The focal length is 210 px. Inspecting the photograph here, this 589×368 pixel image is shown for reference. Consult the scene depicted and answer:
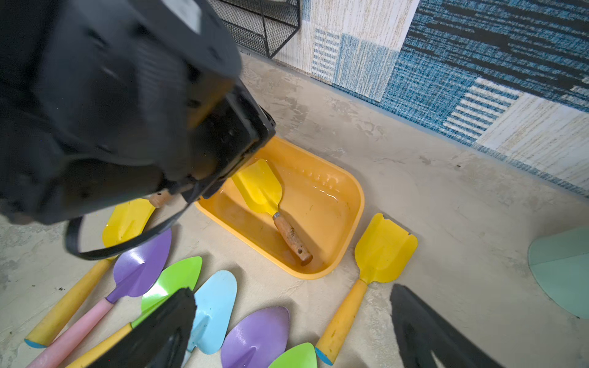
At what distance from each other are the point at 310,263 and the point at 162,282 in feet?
0.741

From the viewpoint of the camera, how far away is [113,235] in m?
0.344

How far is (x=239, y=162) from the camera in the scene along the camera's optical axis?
0.161 m

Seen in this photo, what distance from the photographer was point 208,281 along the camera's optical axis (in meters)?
0.302

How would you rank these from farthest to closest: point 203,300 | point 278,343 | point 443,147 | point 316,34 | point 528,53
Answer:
point 316,34 → point 443,147 → point 528,53 → point 203,300 → point 278,343

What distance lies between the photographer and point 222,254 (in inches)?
13.19

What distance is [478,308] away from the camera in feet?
0.956

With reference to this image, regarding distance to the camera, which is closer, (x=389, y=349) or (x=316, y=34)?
(x=389, y=349)

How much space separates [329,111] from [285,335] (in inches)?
16.54

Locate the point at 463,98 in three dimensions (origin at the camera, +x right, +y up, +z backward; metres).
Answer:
(0.342, 0.154, -0.409)

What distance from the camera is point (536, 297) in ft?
0.970

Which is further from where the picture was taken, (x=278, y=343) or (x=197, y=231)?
(x=197, y=231)

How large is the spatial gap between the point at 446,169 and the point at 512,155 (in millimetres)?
149

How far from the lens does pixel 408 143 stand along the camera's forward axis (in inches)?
17.38

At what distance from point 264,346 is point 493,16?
0.560m

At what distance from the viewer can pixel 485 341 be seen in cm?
27.3

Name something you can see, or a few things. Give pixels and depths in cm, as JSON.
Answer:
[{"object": "shovel", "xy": [274, 204], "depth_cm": 35.6}, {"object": "storage box", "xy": [361, 204], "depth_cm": 30.8}]

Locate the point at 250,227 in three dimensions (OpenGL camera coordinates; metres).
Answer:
(-0.068, -0.072, -0.352)
